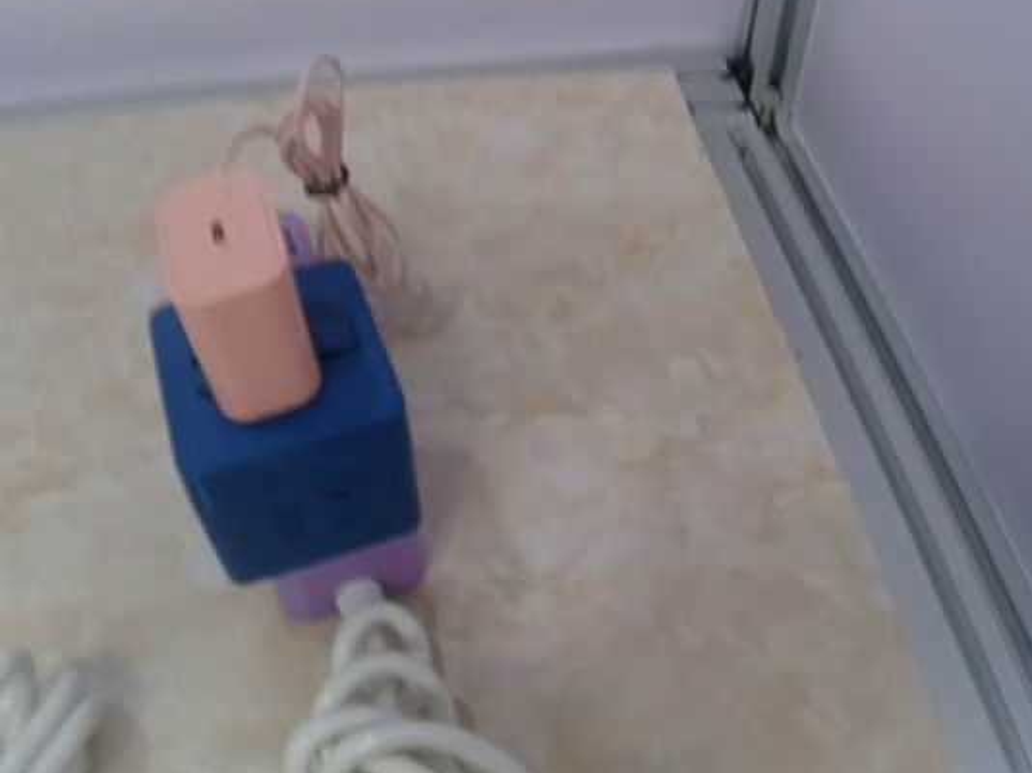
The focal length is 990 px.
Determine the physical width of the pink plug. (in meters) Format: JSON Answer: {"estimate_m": 0.027}
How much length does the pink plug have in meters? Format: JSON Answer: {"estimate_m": 0.060}
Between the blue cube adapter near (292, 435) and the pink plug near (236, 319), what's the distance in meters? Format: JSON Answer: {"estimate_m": 0.038}
